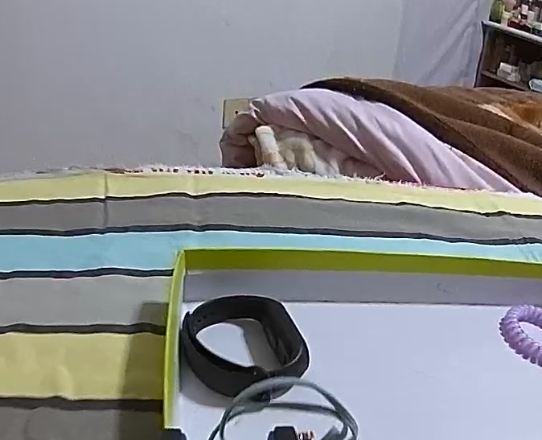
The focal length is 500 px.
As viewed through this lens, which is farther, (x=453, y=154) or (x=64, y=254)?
(x=453, y=154)

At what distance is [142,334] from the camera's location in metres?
0.244

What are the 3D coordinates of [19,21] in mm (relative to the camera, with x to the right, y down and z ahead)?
(-566, -497, 995)

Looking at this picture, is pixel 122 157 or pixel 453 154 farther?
pixel 122 157

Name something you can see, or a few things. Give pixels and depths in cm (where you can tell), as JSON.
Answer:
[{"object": "purple coil hair tie", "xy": [539, 335]}, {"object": "grey cord bracelet", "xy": [335, 433]}, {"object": "black wristband", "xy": [244, 346], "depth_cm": 24.1}]

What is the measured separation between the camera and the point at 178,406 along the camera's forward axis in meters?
0.200

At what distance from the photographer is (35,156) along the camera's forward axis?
1164 mm

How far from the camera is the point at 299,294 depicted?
0.278 meters

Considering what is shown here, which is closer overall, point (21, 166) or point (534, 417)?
point (534, 417)

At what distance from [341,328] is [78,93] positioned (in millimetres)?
1118

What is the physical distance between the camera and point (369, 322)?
271mm

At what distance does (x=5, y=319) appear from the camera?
0.240 meters

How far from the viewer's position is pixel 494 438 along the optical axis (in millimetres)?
204

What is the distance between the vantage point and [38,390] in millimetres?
200

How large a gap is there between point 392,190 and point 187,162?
1104 mm

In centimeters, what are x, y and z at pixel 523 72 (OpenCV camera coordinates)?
(129.0, -80.5, 224.0)

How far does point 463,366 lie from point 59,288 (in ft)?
0.769

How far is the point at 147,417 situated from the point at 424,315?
0.173 m
